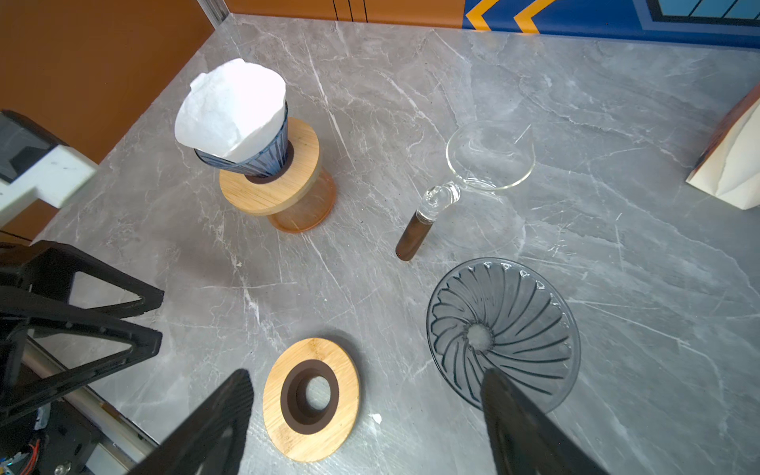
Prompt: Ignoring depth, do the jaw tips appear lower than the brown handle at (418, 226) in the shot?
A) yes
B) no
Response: A)

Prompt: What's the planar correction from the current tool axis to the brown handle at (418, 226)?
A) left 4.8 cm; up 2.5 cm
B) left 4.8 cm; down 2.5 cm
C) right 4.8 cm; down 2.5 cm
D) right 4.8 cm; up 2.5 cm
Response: C)

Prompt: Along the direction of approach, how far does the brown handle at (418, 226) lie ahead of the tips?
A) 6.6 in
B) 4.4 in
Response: A)

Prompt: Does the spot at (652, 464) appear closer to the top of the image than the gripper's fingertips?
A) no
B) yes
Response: A)

